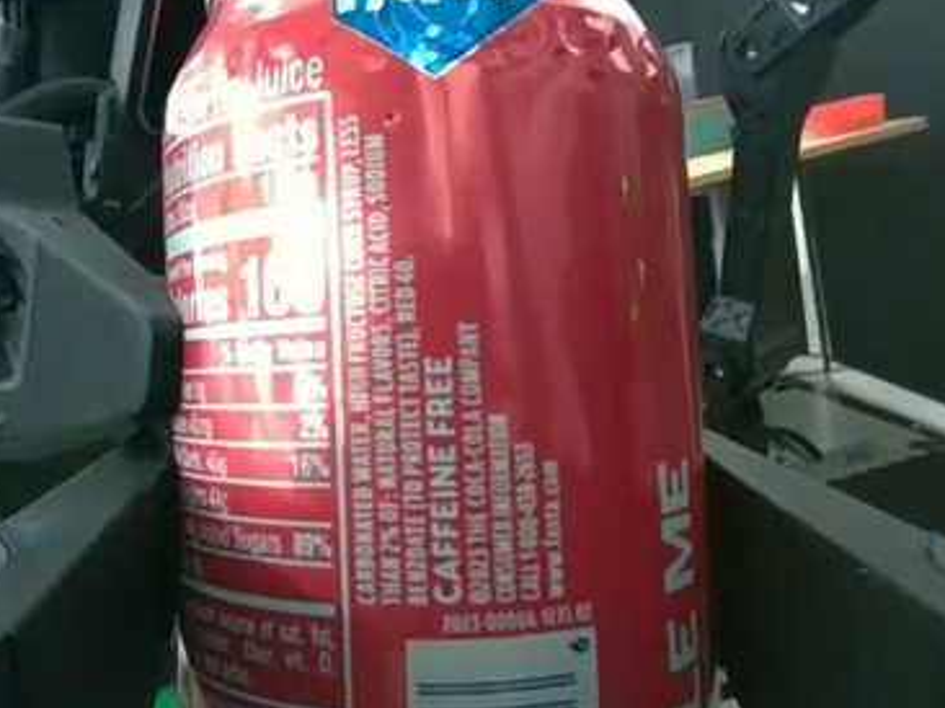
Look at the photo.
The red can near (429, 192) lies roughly 4 centimeters from the fingertips.
